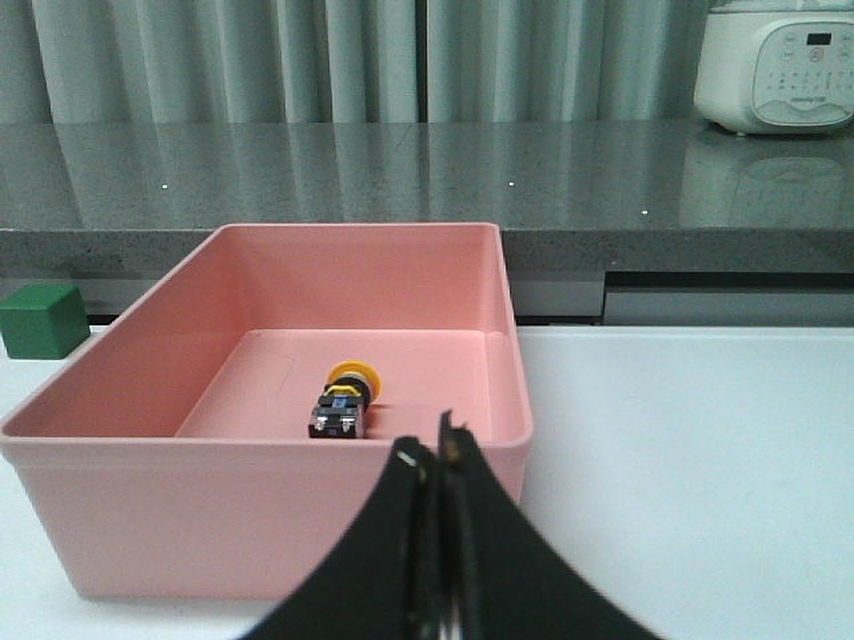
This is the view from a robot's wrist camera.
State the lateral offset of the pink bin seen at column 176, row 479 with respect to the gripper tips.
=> 11.3 centimetres to the left.
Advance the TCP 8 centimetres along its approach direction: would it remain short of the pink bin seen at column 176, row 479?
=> yes
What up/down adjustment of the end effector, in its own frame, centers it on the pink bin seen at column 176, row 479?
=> 10.5 centimetres down.
